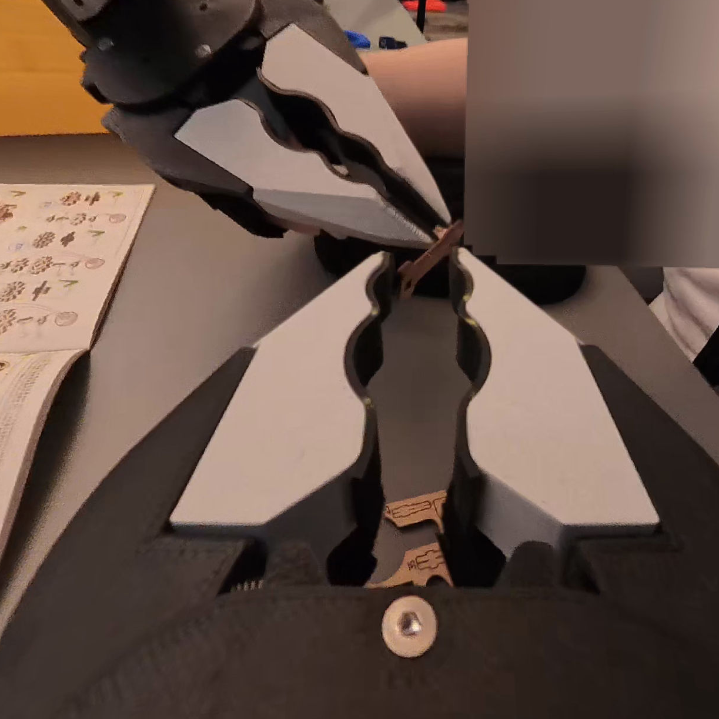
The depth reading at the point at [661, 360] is 260 mm.
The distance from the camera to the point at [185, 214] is 334 mm.
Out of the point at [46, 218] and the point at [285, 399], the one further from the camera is the point at [46, 218].
